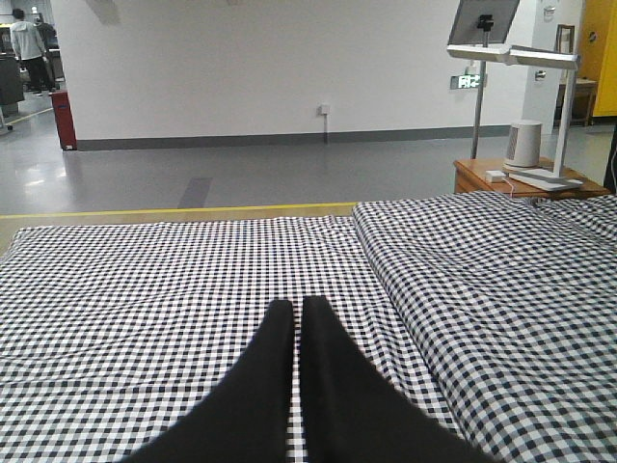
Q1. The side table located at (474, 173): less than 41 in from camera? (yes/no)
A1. No.

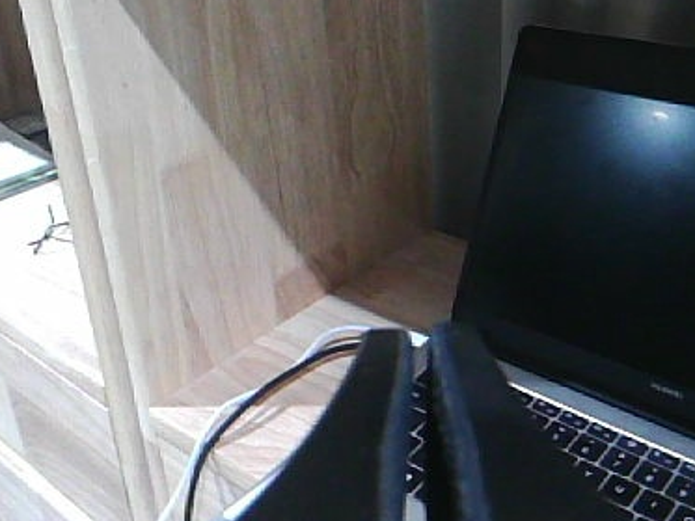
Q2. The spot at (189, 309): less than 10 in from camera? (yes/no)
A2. No.

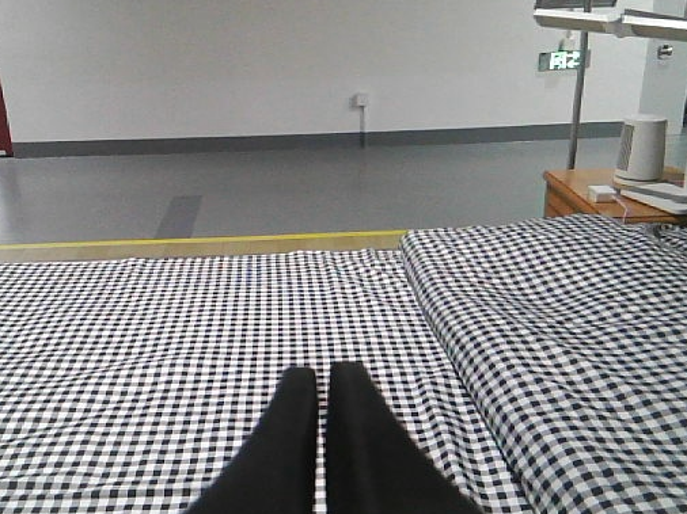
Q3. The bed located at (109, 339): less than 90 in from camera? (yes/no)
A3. Yes.

